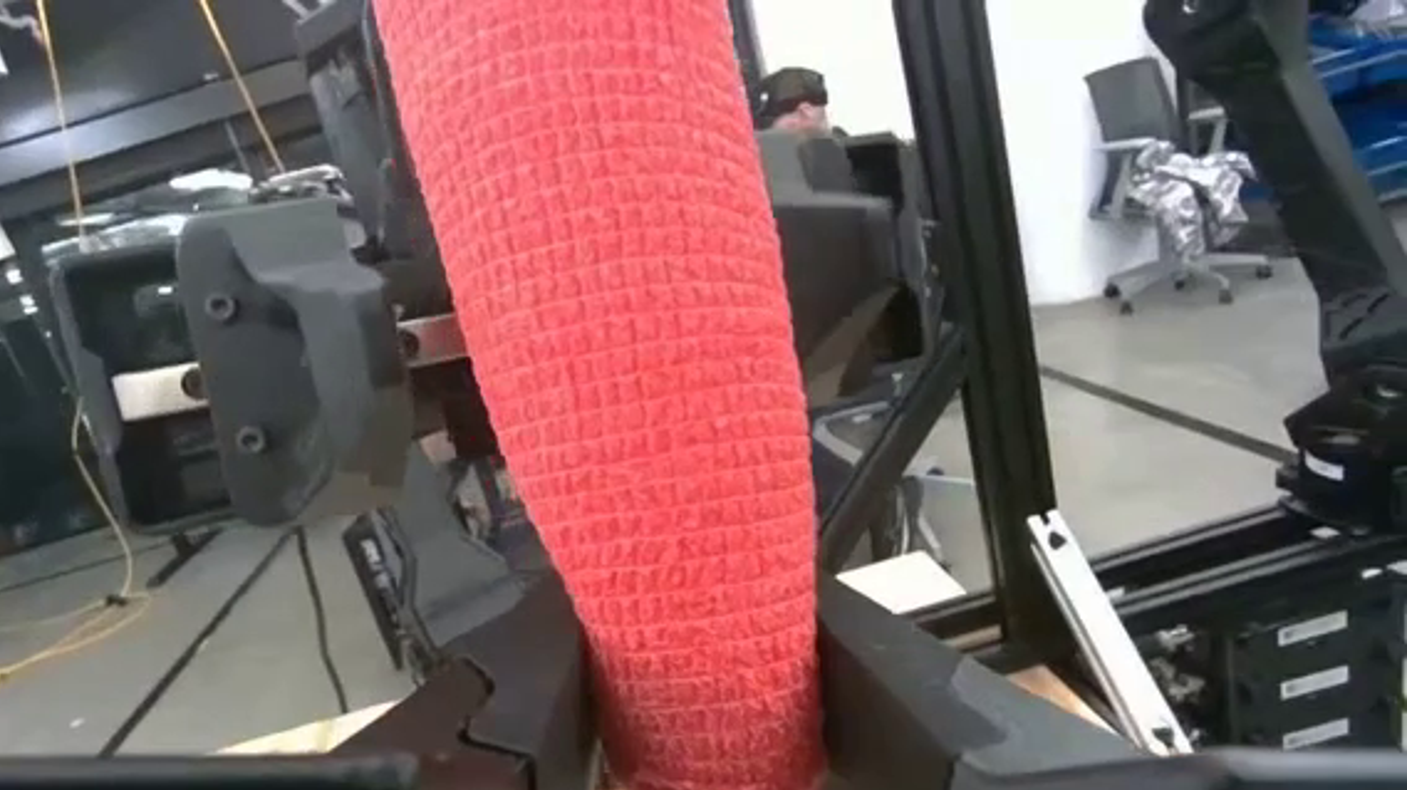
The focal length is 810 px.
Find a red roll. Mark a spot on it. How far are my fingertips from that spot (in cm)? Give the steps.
Where the fingertips would meet: at (694, 593), depth ≈ 11.0 cm
Red roll: at (573, 102), depth ≈ 7.4 cm
Ahead = object depth − fingertip depth = 7.4 − 11.0 = -3.6 cm
Right of the fingertips ≈ -1.4 cm
Down from the fingertips ≈ -5.1 cm
Straight-line distance = √(ahead² + right² + down²) = √((-3.6)² + (-1.4)² + (-5.1)²) = 6.4 cm
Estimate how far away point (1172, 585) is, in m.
0.541
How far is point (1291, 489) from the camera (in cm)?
58.7
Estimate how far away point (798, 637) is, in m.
0.082
